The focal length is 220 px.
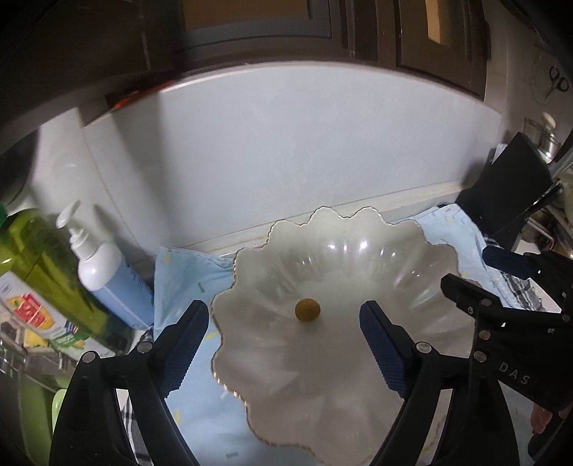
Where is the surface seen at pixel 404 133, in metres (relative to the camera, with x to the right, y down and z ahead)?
(0.168, -0.153, 0.245)

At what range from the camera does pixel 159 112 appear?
0.488ft

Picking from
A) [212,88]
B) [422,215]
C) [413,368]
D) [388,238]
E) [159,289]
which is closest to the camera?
[413,368]

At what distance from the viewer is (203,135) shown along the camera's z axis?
0.593 ft

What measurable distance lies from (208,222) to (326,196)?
15.3 cm

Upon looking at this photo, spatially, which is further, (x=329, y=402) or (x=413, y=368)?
(x=329, y=402)

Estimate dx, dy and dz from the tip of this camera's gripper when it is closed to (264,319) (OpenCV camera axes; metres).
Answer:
(-0.021, 0.047, 0.099)

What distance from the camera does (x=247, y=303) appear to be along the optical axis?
222 millimetres

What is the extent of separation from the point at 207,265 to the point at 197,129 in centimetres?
16.0

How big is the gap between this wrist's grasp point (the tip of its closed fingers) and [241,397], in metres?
0.091

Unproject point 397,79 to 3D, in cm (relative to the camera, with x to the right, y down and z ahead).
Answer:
(13.8, -19.9, 18.5)

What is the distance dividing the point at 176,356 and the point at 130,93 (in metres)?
0.234

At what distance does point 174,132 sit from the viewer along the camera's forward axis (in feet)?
0.551

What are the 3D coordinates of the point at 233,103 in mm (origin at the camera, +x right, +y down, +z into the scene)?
(-46, -129, 169)

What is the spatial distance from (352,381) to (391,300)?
4.38 inches

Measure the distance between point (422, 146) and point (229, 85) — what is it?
0.287m

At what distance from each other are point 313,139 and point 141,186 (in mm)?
190

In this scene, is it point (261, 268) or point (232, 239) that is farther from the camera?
point (232, 239)

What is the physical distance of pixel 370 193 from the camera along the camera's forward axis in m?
0.304

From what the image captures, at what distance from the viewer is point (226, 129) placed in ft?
0.607

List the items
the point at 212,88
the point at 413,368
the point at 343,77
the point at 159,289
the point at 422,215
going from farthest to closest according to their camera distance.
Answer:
the point at 422,215 → the point at 159,289 → the point at 343,77 → the point at 212,88 → the point at 413,368

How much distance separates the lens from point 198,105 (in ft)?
0.522

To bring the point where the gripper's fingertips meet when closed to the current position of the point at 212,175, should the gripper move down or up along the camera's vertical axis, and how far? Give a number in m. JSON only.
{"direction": "up", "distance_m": 0.105}

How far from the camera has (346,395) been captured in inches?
6.75

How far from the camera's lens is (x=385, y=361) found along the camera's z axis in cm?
7.8

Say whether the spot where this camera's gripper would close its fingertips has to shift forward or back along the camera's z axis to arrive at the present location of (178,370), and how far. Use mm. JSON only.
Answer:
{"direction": "back", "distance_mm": 58}

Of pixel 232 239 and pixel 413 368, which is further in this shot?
pixel 232 239
